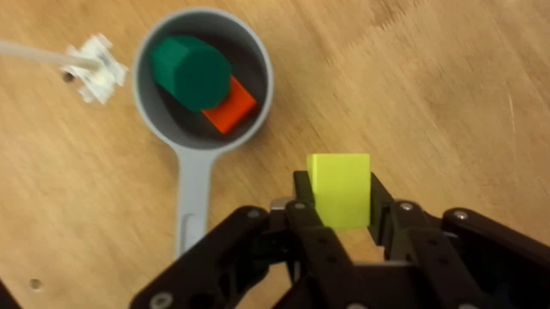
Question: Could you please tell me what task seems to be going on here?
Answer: Putting blocks into a cup

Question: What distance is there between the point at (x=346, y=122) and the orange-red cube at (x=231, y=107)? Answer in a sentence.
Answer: Taking depth into account, the point at (x=346, y=122) and the orange-red cube at (x=231, y=107) are 9.2 cm apart.

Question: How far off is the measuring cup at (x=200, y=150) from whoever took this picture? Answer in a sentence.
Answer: The measuring cup at (x=200, y=150) sits 19.1 cm from the camera.

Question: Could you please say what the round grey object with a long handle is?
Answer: A measuring cup

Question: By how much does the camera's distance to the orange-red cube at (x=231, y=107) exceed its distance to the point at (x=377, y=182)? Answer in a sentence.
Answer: The distance from the camera to the orange-red cube at (x=231, y=107) exceeds that to the point at (x=377, y=182) by 6.3 cm.

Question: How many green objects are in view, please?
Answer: One

